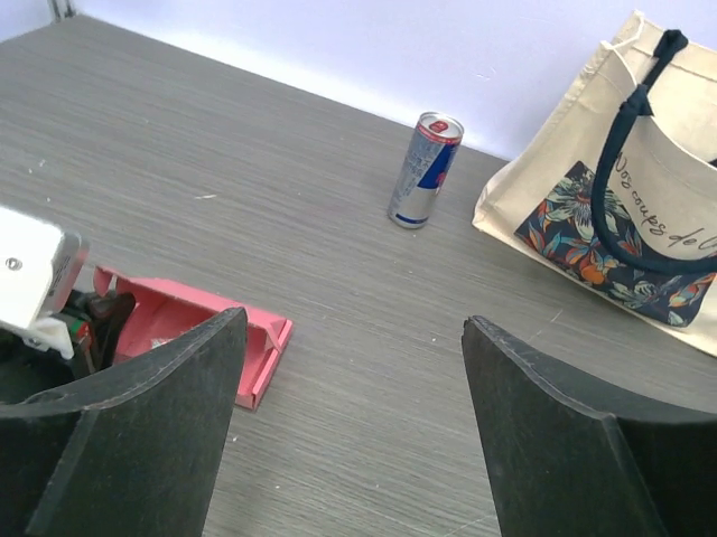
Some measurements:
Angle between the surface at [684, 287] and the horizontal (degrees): 80
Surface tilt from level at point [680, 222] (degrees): 72
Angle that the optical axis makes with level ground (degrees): 46
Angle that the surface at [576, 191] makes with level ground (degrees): 89
